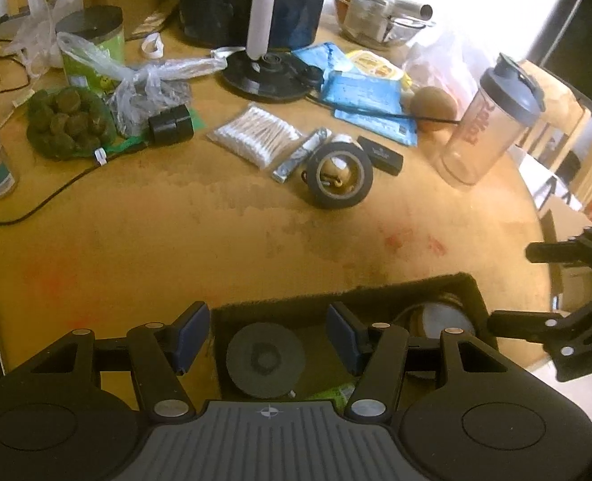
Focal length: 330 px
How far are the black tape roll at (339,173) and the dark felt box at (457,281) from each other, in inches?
around 6.9 in

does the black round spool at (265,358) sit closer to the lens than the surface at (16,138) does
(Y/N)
Y

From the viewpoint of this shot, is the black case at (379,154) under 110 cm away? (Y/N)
Y

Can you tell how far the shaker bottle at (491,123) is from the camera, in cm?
around 36.0 cm

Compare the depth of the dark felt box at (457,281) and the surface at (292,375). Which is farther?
the dark felt box at (457,281)

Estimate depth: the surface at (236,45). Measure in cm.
around 51.1 cm

